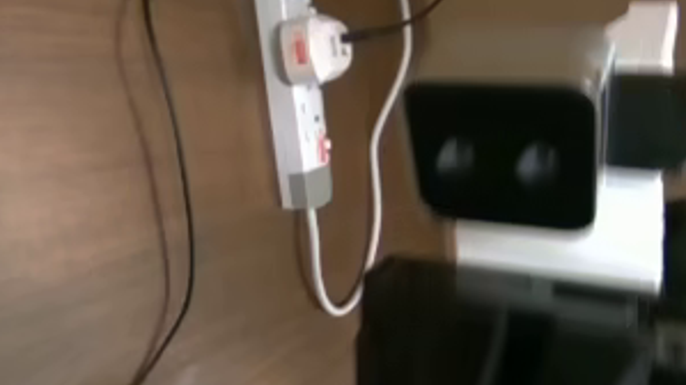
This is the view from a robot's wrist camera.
Input: Length of the straight line joining pixel (460, 283) and pixel (248, 58)? Use centimetres. Digits only.
Output: 40.7
Input: Distance of pixel (5, 347) from the lens? Use centimetres. Digits only.
Output: 34.7
Input: Could you work out the distance between pixel (5, 347) and pixel (361, 10)? Use centimetres. Digits only.
Output: 50.9
Input: Give the depth of pixel (271, 246) relative to the camera. Use centimetres. Digits only.
Output: 58.0
Input: I need to know: is pixel (434, 106) nearer the camera than pixel (407, 344) is?
Output: Yes.
Input: Find the distance between pixel (460, 283) and the camera. Use centimetres. Digits only.
Output: 18.4
Input: whats closer to the camera pixel (248, 58) or pixel (361, 10)
Output: pixel (248, 58)
